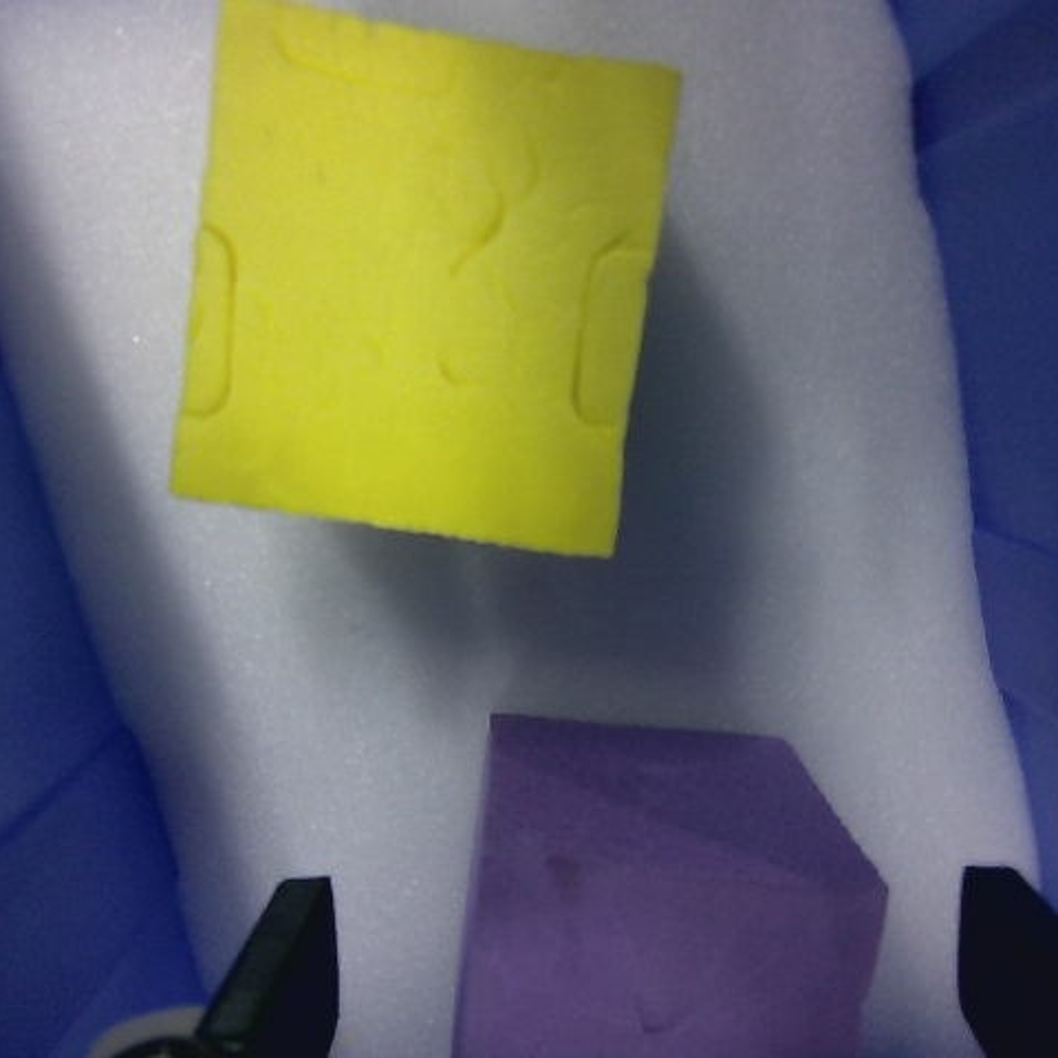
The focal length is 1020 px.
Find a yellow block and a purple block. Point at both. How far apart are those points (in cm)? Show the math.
Yellow block: pixel (435, 203), depth ≈ 12.8 cm
Purple block: pixel (675, 898), depth ≈ 14.6 cm
Difference in the image plane ≈ 9.9 cm
Depth difference = 14.6 − 12.8 = 1.8 cm
Total distance = √(difference in the image plane² + depth difference²) = √(9.9² + 1.8²) = 10.1 cm
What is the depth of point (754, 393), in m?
0.19
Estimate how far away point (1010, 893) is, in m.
0.13
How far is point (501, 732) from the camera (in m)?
0.19
